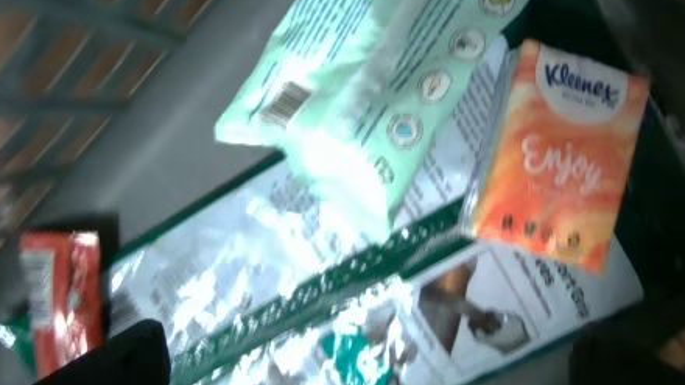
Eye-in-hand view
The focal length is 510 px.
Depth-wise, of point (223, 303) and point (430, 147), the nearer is point (430, 147).
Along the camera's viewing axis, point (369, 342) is 0.222 meters out.
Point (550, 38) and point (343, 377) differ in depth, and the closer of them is point (550, 38).
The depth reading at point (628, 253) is 0.208 meters.
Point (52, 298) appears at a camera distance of 0.222 meters.
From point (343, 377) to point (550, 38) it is 0.168 meters.
